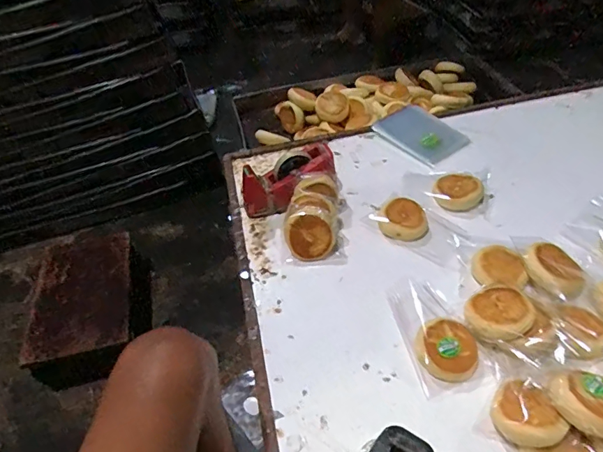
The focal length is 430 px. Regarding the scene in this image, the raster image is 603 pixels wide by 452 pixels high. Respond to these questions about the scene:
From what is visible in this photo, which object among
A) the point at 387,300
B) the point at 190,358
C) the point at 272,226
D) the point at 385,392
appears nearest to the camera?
the point at 190,358

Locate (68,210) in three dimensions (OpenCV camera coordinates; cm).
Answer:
(-67.9, -4.6, 126.8)

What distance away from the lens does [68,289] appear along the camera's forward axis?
1008 mm

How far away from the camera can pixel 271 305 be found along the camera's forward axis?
2.540ft

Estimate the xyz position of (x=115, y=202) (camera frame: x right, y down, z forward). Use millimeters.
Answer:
(-556, -70, 1299)

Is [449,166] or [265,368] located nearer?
[265,368]

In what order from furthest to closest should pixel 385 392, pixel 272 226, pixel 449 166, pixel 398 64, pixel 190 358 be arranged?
1. pixel 398 64
2. pixel 449 166
3. pixel 272 226
4. pixel 385 392
5. pixel 190 358

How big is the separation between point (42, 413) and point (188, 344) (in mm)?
691

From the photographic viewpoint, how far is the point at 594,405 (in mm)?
543

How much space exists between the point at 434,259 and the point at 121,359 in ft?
1.871

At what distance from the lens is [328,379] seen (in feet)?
2.221

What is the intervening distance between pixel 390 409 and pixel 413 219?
38.3 cm

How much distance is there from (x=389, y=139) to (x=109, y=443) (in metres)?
0.922

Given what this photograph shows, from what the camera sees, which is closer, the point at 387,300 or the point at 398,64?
the point at 387,300

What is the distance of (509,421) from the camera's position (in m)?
0.578

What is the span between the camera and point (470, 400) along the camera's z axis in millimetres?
635

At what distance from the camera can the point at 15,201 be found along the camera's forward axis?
1207mm

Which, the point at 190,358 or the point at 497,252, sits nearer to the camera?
the point at 190,358

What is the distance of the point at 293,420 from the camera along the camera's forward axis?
0.630 metres

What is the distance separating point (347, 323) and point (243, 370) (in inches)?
13.09

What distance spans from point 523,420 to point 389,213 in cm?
44.2

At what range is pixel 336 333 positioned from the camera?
738 millimetres

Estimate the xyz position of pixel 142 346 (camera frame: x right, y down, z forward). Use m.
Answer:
(-0.160, 0.121, 0.437)
